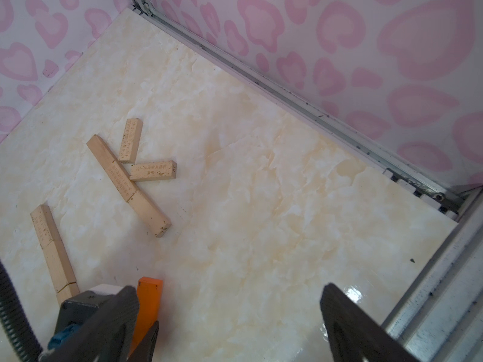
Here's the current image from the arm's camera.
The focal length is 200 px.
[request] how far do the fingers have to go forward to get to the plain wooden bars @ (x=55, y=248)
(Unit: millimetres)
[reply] 185 millimetres.
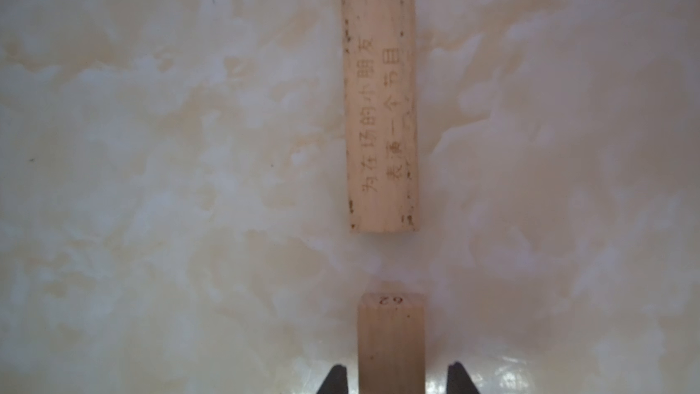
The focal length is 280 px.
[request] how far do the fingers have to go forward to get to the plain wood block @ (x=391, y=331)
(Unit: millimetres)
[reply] 8 millimetres.
